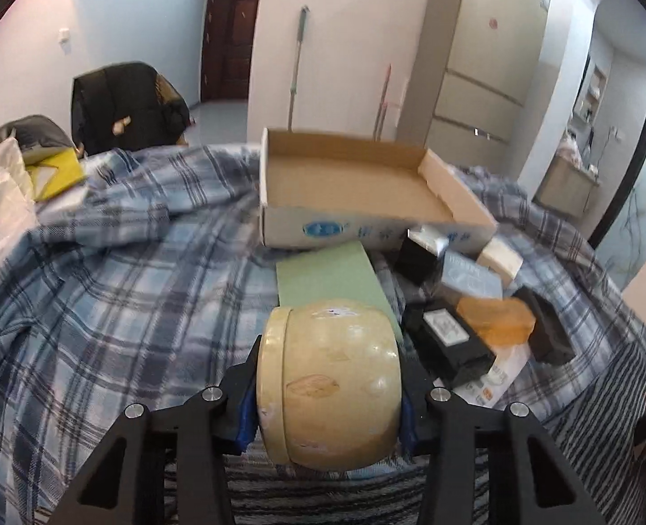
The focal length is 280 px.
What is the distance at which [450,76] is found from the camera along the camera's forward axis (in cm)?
94.1

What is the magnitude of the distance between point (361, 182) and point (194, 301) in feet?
0.795

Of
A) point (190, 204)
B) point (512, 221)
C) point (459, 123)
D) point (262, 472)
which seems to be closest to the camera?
point (262, 472)

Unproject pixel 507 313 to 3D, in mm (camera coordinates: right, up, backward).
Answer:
(137, -37, -169)

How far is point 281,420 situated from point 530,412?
7.8 cm

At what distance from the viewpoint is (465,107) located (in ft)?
3.405

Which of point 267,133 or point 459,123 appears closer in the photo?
point 267,133

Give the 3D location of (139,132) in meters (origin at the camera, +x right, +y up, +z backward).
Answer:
(-0.864, 0.622, -0.975)

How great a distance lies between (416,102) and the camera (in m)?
1.272

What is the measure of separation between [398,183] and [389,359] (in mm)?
311

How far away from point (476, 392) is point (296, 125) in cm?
169.4

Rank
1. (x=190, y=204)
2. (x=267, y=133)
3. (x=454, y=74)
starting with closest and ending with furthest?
(x=190, y=204)
(x=267, y=133)
(x=454, y=74)

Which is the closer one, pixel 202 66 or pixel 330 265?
pixel 330 265

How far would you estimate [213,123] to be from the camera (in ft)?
8.757

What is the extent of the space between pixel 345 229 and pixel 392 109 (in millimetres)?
1624

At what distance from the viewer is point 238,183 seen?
0.949 feet

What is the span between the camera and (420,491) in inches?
3.44

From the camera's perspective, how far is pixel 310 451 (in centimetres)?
7.1

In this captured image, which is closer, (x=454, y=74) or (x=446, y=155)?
(x=454, y=74)

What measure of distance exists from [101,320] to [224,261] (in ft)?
0.361

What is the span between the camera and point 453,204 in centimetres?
31.8

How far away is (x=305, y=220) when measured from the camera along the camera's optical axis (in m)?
0.204

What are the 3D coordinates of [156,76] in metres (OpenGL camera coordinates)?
(-0.802, 0.903, -0.910)
